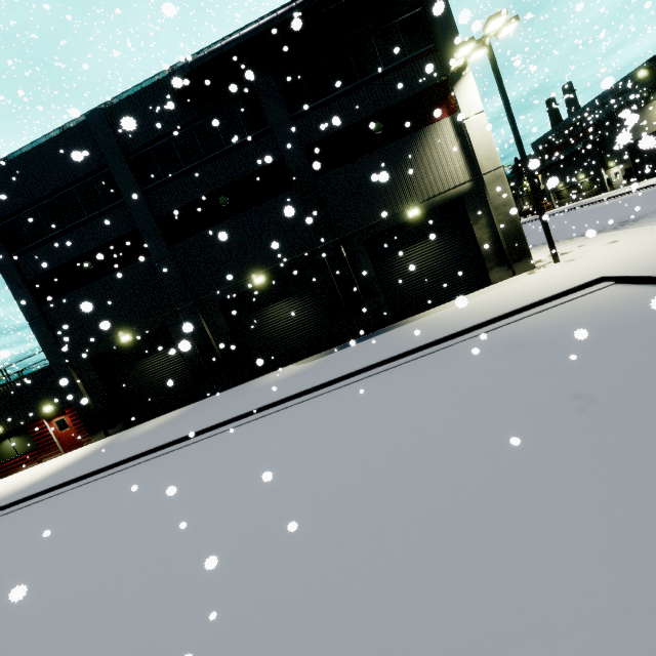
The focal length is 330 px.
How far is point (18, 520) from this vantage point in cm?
1140

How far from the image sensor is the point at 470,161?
15.0m

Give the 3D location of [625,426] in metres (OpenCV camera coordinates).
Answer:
(4.06, 1.35, 4.48)

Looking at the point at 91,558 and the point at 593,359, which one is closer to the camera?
the point at 593,359

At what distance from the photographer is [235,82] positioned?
1513 centimetres

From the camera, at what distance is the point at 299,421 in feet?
31.4

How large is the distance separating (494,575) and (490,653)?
0.69 m

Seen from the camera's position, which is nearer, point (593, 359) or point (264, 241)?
point (593, 359)

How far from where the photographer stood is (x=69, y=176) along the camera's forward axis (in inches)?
643

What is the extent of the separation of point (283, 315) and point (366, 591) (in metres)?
14.1

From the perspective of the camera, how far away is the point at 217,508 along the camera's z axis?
6.75 metres

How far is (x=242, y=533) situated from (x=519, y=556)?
14.0 ft

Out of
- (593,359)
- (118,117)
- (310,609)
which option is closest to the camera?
(310,609)

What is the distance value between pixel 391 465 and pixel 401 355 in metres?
5.69

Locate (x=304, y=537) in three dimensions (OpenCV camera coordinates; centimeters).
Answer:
(-35, 316, 494)

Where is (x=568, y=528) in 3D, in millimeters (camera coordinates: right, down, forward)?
(2555, 2130, 3486)

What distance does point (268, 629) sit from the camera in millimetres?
3750

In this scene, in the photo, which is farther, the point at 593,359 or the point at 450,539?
the point at 593,359

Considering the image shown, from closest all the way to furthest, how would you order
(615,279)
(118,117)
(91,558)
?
1. (91,558)
2. (615,279)
3. (118,117)

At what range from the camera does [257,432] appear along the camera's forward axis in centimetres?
1017

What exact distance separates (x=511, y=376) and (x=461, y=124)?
1299 centimetres

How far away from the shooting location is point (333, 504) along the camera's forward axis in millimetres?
5402

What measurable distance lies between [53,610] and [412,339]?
36.5 ft
